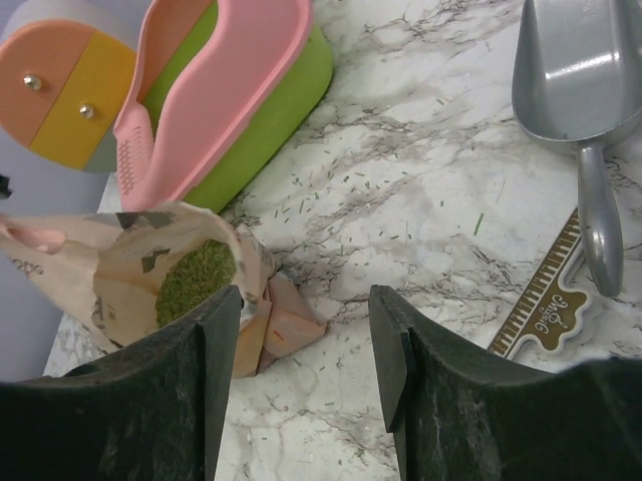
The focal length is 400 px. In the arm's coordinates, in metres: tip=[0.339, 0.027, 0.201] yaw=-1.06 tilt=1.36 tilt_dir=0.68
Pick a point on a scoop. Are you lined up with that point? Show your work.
Scoop: pixel (577, 70)
Where the gripper would land if lowered vertically: (472, 349)
Gap right in the image ≈ 0.115 m
Gap up in the image ≈ 0.190 m
Image right, in the arm's axes = (cos(yaw), sin(yaw)) = (cos(-1.06), sin(-1.06)) = (0.489, -0.872)
Image up, in the arm's axes = (-sin(yaw), cos(yaw)) = (0.872, 0.489)
Move = gap right × image right + gap up × image up = 0.115 × (0.489, -0.872) + 0.190 × (0.872, 0.489) = (0.222, -0.007) m
Target = tip + move = (0.339, 0.027) + (0.222, -0.007) = (0.561, 0.020) m
Length of the move = √(0.222² + (-0.007)²) = 0.222 m
Lined up (within 0.02 m)? 0.222 ≥ 0.02, so no
